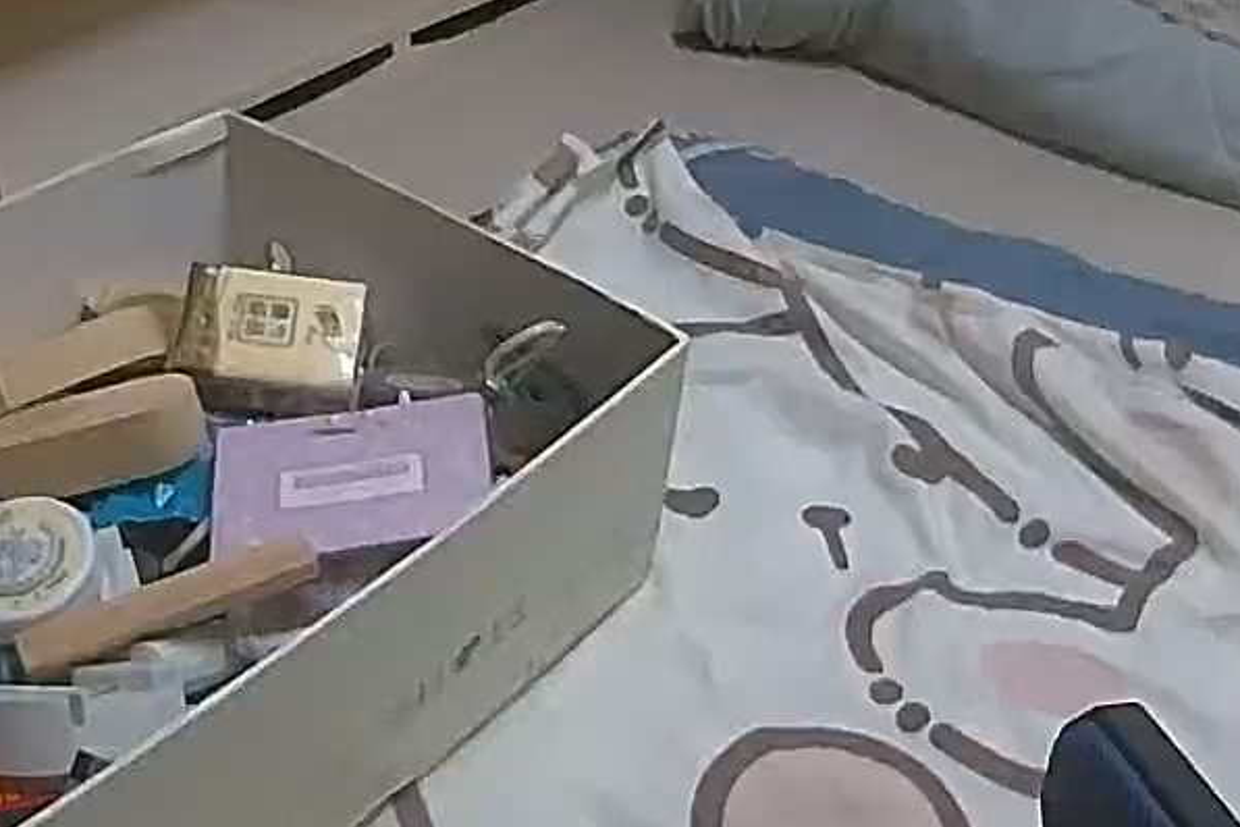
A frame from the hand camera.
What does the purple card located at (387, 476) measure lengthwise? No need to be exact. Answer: 4in
